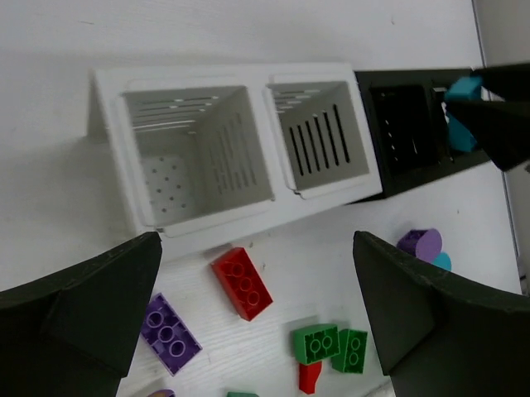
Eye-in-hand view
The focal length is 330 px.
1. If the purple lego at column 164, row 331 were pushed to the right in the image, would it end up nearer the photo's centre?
Yes.
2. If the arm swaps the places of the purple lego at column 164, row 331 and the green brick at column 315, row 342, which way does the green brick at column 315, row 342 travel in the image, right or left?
Left.
